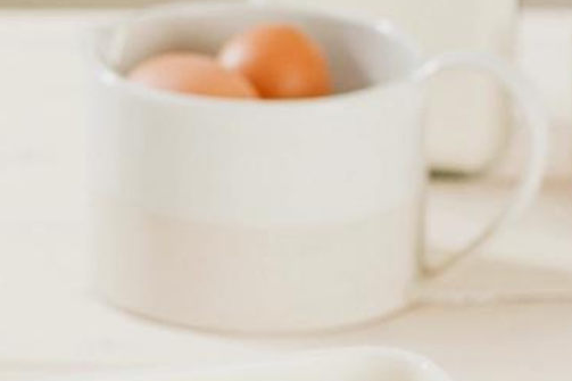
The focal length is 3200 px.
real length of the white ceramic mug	167 millimeters.
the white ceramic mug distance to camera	1161 millimeters.
